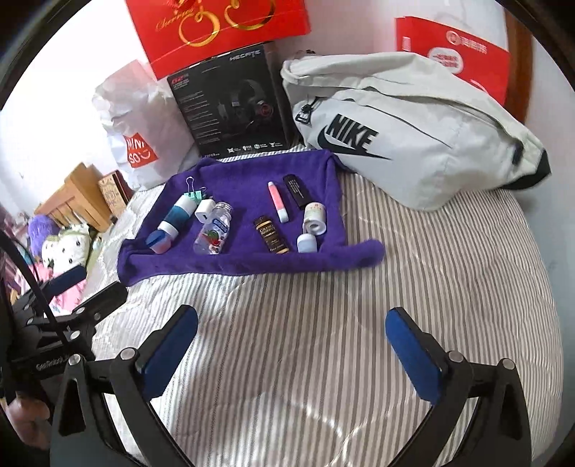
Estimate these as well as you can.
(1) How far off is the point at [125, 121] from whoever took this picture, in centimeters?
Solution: around 28.4cm
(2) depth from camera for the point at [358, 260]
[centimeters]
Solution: around 22.5cm
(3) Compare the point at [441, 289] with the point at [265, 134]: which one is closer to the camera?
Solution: the point at [441, 289]
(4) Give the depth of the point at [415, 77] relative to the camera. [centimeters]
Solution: around 19.3cm
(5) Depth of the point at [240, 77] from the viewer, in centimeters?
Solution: around 30.6cm
